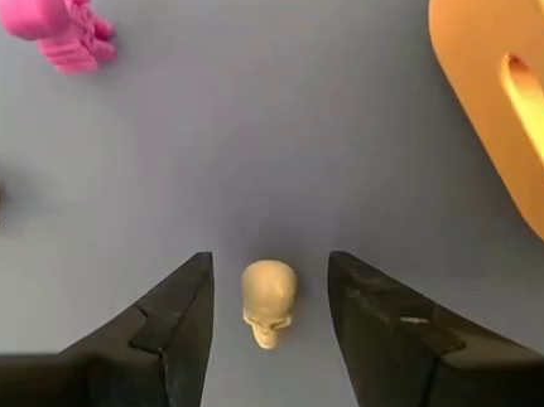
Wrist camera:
The cream skull trinket at pixel (268, 304) and the spot at (57, 108) sit about 3.1 inches from each other.
In the real scene, the spot at (317, 203) and the spot at (87, 281) are separated by 2.8 inches, point to point.
In this image, the depth of the spot at (424, 280) is roughly 4.4 inches.
From where the picture was taken, the cream skull trinket at pixel (268, 304) is about 4.1 inches away.
